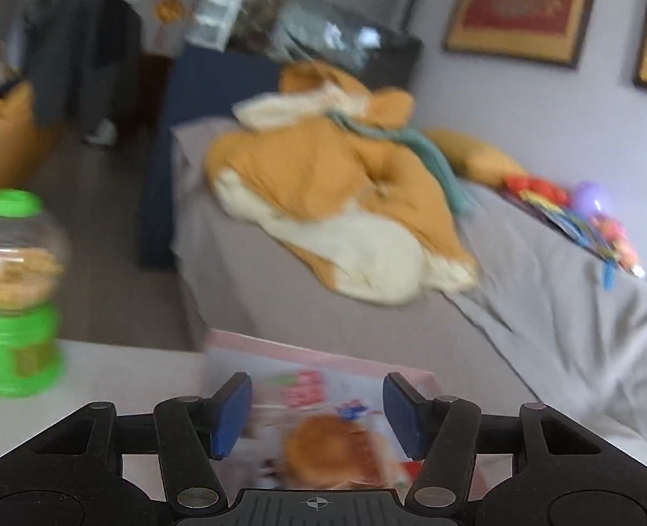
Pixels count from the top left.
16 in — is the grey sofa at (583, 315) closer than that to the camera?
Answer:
no
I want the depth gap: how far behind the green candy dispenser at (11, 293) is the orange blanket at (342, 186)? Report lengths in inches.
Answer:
about 27.7 in
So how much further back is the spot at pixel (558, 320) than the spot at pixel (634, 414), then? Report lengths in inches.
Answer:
about 8.3 in
